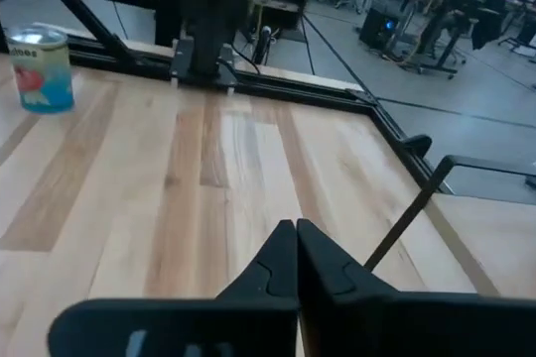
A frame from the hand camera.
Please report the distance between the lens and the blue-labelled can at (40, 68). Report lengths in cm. 41.8 cm.
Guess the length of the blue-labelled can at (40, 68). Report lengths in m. 0.118 m.
